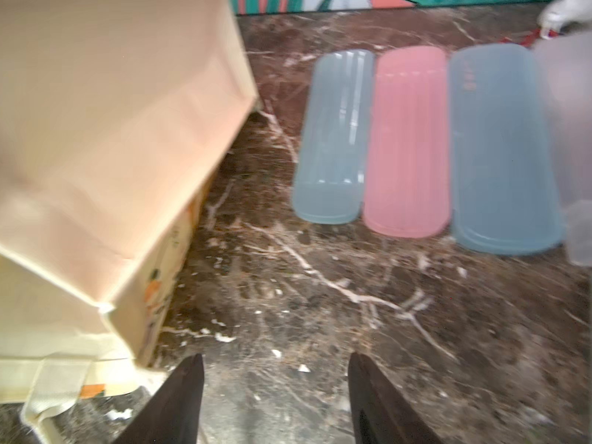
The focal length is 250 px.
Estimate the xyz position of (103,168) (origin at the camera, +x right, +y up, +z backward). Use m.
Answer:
(-0.112, 0.029, -0.134)

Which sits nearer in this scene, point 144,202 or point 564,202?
point 144,202

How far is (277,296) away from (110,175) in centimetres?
17.8

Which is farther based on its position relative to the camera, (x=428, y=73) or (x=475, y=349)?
(x=428, y=73)

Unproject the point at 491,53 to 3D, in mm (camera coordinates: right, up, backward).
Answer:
(212, 172, -300)

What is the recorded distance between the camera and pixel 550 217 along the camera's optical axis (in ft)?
0.73

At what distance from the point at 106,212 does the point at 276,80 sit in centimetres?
31.5

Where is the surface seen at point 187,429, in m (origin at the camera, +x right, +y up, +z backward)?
(-0.034, -0.060, -0.073)

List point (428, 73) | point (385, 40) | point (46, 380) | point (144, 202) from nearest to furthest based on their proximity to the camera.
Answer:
point (144, 202) → point (46, 380) → point (428, 73) → point (385, 40)

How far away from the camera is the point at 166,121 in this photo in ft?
0.58

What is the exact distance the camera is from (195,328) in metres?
0.26

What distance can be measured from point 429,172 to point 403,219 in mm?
54

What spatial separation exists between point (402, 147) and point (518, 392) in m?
0.21

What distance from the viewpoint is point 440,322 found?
227 millimetres

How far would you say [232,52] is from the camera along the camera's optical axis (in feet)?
0.84

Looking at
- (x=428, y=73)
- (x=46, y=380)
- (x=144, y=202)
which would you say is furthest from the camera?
(x=428, y=73)

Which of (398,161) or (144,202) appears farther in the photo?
(398,161)

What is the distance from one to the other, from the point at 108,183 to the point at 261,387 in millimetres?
205

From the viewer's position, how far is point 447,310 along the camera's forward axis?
229 mm

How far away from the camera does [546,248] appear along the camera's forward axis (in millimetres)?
220

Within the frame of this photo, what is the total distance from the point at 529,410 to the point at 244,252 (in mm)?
263

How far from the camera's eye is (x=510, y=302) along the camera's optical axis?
0.736 ft

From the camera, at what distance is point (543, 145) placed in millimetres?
247
